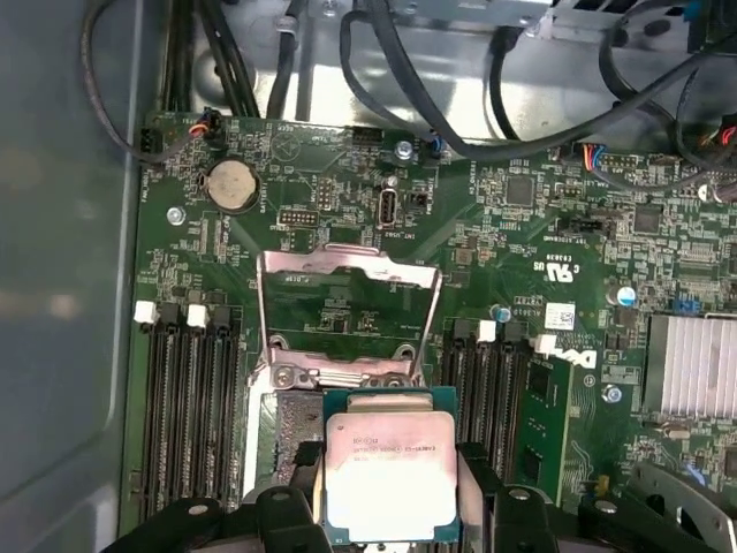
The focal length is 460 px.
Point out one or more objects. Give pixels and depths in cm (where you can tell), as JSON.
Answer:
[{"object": "chip", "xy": [386, 475], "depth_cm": 14.8}, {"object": "cover", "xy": [347, 269]}]

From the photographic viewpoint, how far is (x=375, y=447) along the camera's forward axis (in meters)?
0.149

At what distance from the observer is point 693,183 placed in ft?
0.659

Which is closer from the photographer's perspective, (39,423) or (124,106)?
(39,423)

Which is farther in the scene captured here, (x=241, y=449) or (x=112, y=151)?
(x=241, y=449)

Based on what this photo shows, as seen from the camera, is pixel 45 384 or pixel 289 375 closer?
pixel 45 384

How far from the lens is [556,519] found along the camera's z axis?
108 mm

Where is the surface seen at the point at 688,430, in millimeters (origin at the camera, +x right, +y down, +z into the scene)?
(144, 67, 202)

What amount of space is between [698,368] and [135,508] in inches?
9.79

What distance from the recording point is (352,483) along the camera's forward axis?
14.8 centimetres

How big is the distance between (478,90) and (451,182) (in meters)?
0.050

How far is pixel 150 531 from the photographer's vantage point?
0.312ft

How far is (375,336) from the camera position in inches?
7.77

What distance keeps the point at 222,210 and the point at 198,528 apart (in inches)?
5.10

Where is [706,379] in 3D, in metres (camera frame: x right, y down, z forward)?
(0.146, 0.042, 0.194)

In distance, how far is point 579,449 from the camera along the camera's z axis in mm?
201

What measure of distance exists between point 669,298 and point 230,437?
201 mm

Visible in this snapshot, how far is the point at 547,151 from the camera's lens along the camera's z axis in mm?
198
